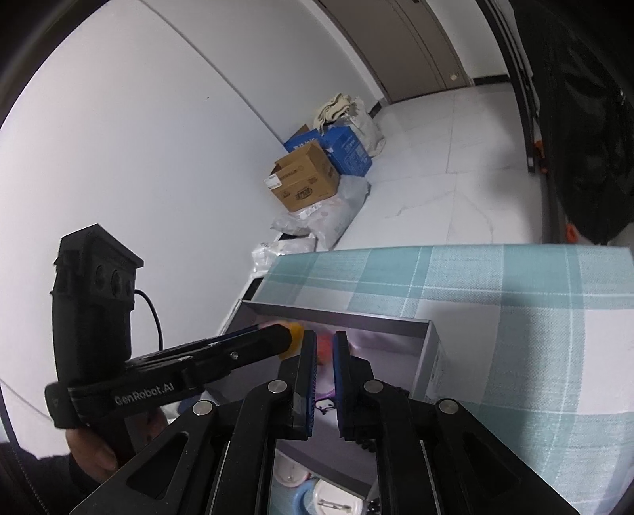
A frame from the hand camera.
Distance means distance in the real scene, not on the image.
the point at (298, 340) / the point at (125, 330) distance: 0.131m.
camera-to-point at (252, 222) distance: 1.082m.
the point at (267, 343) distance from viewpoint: 0.133m.
